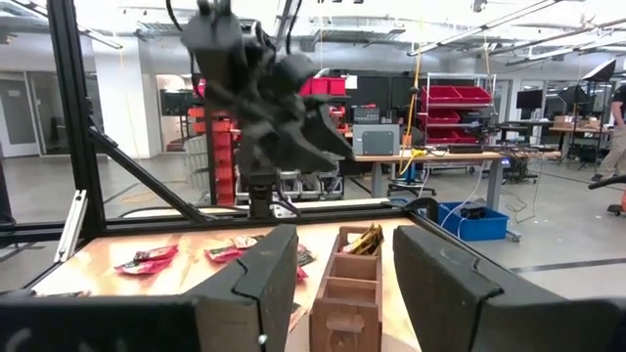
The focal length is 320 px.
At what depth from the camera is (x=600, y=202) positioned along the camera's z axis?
3916mm

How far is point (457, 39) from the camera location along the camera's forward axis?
15.685 ft

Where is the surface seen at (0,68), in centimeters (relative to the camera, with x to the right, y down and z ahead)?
(-421.2, -147.7, 423.3)

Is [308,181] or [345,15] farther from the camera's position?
[345,15]

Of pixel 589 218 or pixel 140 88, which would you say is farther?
pixel 140 88

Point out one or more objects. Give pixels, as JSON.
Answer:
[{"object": "wooden compartment tray", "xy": [348, 279]}]

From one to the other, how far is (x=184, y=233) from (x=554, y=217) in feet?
13.143

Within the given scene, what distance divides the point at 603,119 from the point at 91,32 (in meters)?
7.241

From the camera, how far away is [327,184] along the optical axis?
90.00 inches

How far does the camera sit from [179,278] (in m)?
0.520

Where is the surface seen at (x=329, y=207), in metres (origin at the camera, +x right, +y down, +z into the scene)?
(0.042, 0.078, 0.841)

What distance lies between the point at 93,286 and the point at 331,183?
1.870 m

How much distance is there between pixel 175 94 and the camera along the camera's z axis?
494.4 cm

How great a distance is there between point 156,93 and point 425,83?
4111 millimetres

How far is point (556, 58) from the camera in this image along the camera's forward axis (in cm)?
515.4

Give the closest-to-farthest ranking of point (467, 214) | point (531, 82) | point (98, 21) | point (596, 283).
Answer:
point (596, 283)
point (467, 214)
point (98, 21)
point (531, 82)

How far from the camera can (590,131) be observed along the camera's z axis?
4.418 metres

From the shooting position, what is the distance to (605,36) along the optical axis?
474.2 cm
